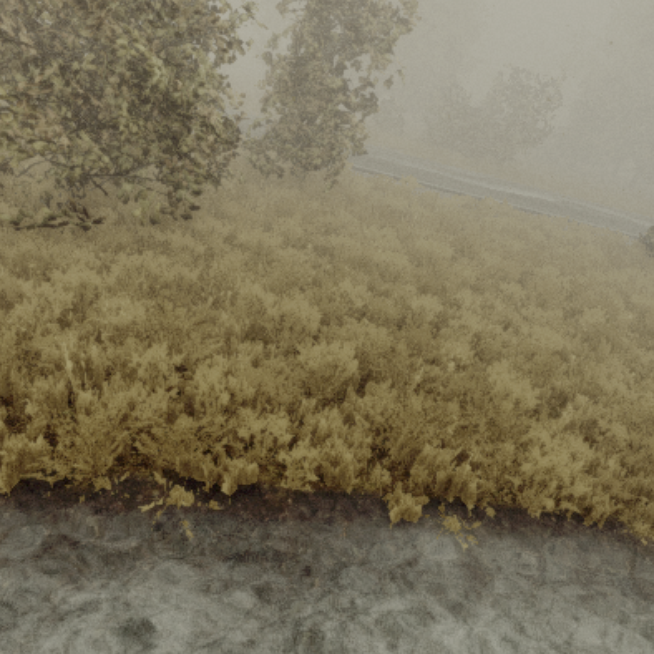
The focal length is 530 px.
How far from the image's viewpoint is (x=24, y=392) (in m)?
4.73

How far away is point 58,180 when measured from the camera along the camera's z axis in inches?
316

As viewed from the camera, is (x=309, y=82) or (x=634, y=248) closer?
(x=309, y=82)

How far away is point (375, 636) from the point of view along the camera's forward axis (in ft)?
12.0

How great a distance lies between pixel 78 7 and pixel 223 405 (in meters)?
5.07

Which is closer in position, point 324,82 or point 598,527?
point 598,527

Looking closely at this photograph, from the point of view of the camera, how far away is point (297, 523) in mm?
4317

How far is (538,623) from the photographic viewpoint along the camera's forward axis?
3931 mm

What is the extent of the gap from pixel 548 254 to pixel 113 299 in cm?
1083

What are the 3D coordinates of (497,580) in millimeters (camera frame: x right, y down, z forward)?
(1389, 2042, 4173)

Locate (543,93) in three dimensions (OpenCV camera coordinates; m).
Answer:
(11.45, -12.25, 26.64)

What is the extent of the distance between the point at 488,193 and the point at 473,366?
14.6 m

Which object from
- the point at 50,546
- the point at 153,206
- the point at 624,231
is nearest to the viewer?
the point at 50,546

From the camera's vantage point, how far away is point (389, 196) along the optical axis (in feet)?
43.9

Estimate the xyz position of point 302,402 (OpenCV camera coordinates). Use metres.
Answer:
(-0.21, 0.74, 5.31)

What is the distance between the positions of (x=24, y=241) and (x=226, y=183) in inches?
212

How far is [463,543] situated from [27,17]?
7.82 metres

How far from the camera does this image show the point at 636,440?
544 cm

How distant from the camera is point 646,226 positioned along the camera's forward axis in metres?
21.7

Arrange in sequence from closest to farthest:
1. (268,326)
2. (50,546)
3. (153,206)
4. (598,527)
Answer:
(50,546) → (598,527) → (268,326) → (153,206)

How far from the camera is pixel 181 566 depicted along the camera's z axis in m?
3.85

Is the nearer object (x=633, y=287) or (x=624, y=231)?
(x=633, y=287)
